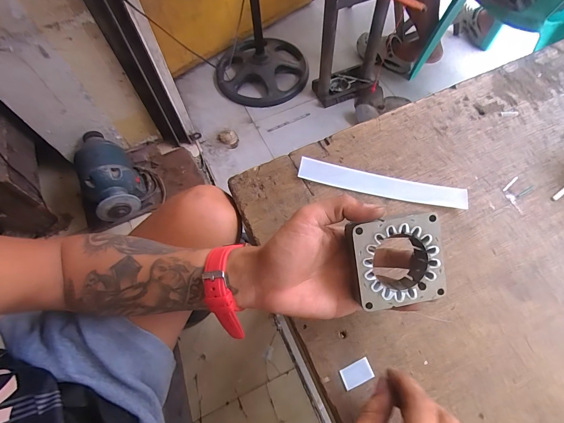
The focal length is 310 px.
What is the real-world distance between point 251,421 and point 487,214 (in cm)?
65.5

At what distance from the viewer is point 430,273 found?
0.26 metres

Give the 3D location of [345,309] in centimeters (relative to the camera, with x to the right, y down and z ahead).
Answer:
(5.6, 8.7, 27.1)

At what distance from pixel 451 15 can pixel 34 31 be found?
4.146 ft

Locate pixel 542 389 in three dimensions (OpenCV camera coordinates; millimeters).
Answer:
(242, 165, 284)

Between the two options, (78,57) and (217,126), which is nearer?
(78,57)

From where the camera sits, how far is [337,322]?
0.32m

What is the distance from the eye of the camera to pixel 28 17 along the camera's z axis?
2.215 feet

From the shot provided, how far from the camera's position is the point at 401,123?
1.403 feet

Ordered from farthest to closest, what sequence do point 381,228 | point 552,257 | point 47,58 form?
point 47,58
point 552,257
point 381,228

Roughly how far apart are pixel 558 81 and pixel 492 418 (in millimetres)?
467

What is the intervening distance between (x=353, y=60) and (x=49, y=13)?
1204 mm

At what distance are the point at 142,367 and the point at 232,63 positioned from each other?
4.692 ft

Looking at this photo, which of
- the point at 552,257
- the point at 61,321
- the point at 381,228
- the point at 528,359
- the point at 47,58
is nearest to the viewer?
the point at 381,228

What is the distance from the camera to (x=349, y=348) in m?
0.31

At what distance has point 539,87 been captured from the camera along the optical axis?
1.455 ft

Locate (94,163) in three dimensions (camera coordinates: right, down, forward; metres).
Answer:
(-0.492, -0.125, 0.801)

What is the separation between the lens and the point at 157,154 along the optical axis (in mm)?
1057

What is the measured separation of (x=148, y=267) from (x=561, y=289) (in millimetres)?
427

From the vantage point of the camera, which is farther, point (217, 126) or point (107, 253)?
point (217, 126)

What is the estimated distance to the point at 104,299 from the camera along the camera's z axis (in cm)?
30.7

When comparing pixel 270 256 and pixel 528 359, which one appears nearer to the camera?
pixel 270 256

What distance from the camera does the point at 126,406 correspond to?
14.65 inches
